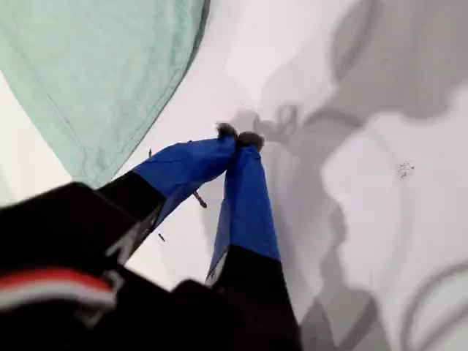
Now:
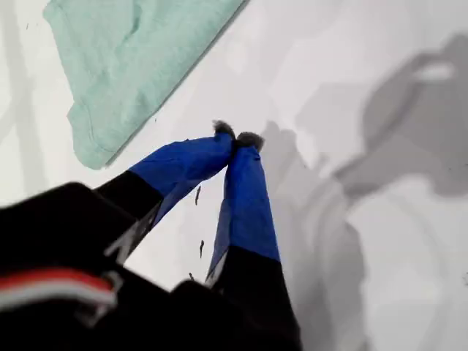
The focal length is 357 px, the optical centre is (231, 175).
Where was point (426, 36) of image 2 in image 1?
out of view
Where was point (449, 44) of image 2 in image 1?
out of view
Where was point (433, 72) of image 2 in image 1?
out of view
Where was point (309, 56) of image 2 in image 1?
out of view
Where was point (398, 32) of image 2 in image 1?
out of view
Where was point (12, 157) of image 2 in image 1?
out of view
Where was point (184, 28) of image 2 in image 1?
out of view
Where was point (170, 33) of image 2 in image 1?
out of view
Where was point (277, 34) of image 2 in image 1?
out of view
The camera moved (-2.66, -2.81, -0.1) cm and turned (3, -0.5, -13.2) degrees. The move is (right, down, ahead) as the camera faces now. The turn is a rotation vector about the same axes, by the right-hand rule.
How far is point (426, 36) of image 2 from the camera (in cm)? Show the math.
Same point in image 1: out of view, so can't triangulate
Depth ≈ 13.3 cm
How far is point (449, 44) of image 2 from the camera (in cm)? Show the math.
Same point in image 1: out of view, so can't triangulate
Depth ≈ 12.9 cm
